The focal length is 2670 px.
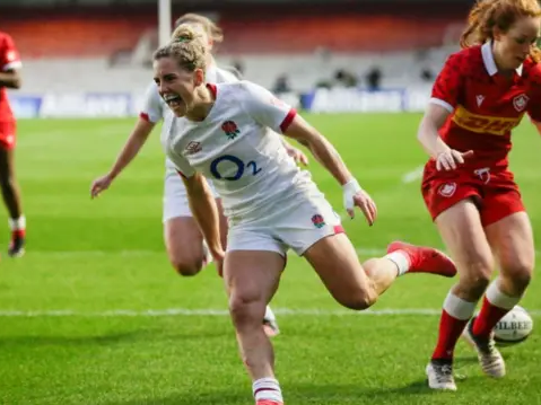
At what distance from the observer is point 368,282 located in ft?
47.6

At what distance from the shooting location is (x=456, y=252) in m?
14.9

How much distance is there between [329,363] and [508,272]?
194cm

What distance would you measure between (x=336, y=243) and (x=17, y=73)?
13347 mm

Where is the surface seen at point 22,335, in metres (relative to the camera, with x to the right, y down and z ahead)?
(-1.77, 0.95, 18.97)

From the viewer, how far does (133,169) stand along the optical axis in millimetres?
50749

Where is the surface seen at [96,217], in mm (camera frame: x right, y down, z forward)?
(-2297, 194, 35250)

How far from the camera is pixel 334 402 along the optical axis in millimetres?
14492

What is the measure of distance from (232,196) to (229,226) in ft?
0.76

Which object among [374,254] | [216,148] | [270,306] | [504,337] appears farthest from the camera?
[374,254]

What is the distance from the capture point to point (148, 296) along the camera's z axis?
22.5 m

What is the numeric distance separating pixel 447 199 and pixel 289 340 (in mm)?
3392

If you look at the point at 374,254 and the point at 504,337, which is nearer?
the point at 504,337

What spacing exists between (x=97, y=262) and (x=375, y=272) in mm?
11988

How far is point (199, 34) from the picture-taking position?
16187 mm

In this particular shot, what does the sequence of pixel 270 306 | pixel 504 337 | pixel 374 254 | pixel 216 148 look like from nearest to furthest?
pixel 216 148
pixel 504 337
pixel 270 306
pixel 374 254

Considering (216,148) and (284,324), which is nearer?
(216,148)

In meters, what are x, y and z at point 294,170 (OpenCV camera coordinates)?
(0.12, -0.17, 14.05)

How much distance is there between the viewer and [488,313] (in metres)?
15.9

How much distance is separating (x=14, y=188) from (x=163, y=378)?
11.6m

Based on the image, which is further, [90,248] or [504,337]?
[90,248]

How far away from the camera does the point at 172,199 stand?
1916 cm

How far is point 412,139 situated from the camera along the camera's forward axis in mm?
63969
